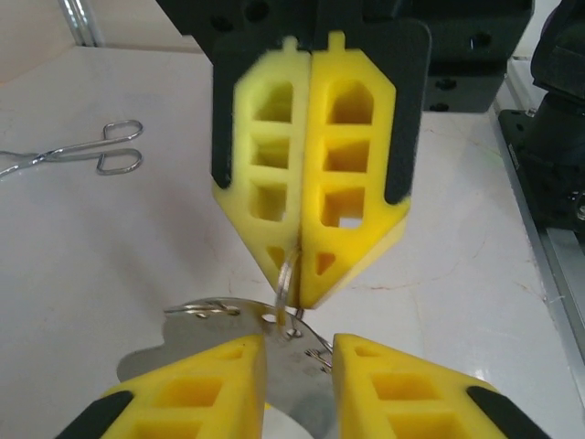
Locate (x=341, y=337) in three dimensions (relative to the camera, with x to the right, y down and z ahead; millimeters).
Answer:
(12, 29, 87)

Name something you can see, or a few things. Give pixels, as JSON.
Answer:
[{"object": "tag", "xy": [292, 370]}]

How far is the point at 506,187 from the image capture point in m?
0.345

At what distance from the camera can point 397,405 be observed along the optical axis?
60 millimetres

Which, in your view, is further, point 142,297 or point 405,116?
point 142,297

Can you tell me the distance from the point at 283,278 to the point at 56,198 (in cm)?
34.8

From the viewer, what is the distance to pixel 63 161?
0.391 meters

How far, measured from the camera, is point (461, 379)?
67 millimetres

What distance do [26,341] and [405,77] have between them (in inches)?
11.16

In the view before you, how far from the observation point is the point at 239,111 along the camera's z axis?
89 mm

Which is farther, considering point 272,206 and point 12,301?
point 12,301

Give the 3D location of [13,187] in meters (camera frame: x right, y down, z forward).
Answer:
(-0.284, -0.032, 0.361)

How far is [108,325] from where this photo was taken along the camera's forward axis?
24.7 cm

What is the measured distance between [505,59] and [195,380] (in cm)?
12.0

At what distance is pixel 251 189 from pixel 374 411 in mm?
56

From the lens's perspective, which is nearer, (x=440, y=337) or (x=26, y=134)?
(x=440, y=337)

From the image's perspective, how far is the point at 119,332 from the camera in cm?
24.3

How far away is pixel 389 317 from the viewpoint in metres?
0.247
